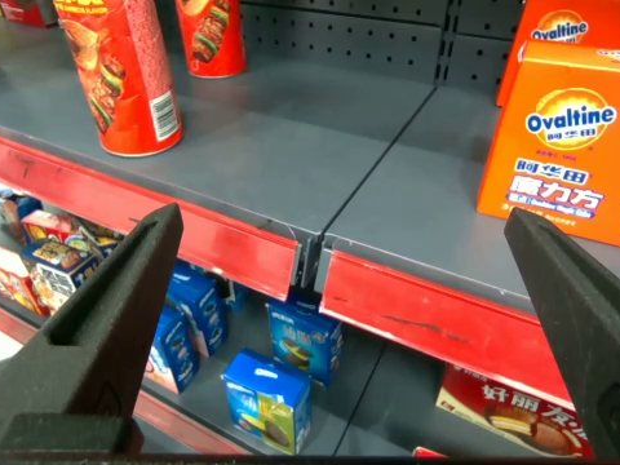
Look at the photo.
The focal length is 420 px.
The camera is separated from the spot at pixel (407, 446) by 0.575m.
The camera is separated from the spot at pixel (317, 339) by 0.596m.
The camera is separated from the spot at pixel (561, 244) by 0.103m.
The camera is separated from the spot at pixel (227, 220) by 0.292m.
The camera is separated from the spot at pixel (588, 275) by 0.093m.
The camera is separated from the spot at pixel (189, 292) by 0.620m.
